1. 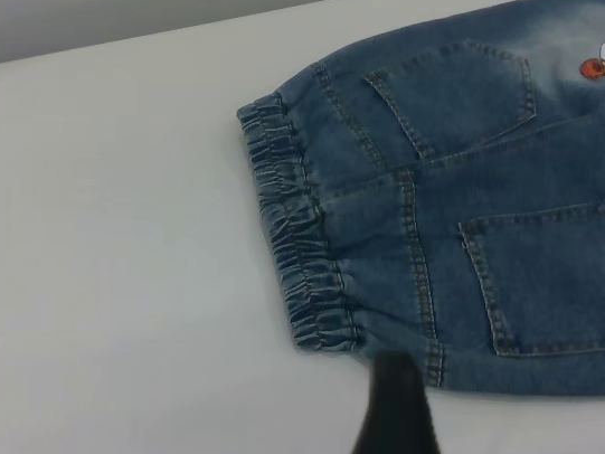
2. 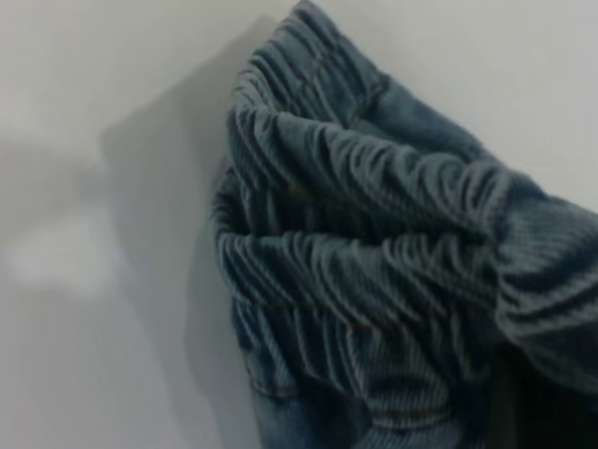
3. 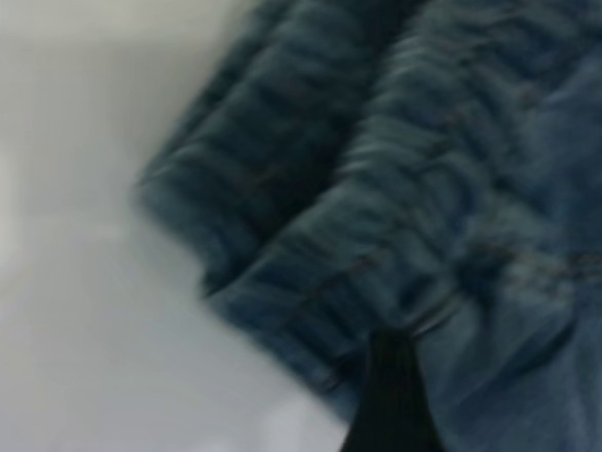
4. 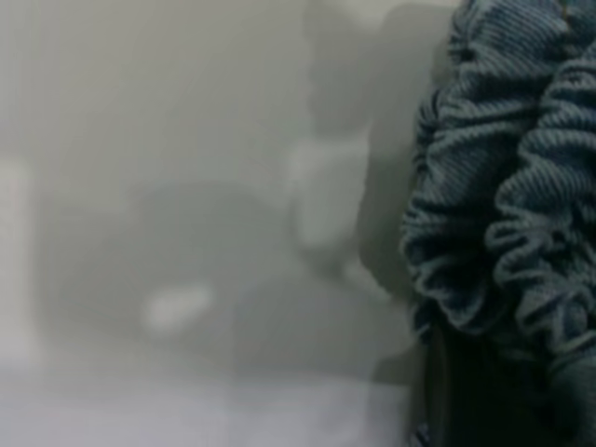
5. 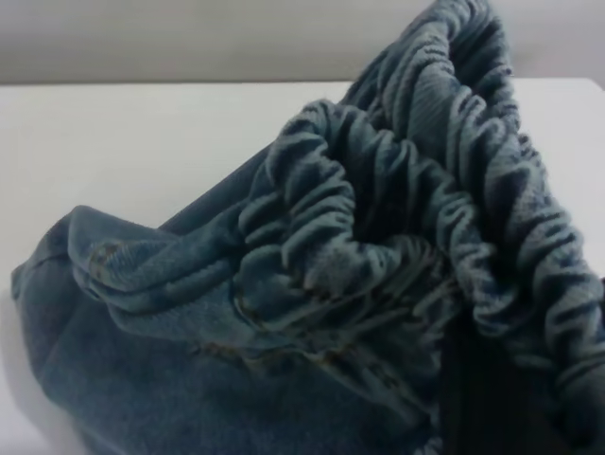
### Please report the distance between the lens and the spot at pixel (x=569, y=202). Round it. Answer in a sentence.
The camera sees the spot at pixel (x=569, y=202) at a depth of 49 cm.

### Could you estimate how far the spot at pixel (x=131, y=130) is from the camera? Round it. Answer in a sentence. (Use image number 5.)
From the look of it, the spot at pixel (x=131, y=130) is 40 cm from the camera.

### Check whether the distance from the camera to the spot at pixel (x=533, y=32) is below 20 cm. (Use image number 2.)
No

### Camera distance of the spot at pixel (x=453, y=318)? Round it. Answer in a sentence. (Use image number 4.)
From the look of it, the spot at pixel (x=453, y=318) is 11 cm from the camera.

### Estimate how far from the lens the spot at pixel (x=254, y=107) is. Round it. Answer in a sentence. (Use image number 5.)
The picture puts the spot at pixel (x=254, y=107) at a depth of 46 cm.

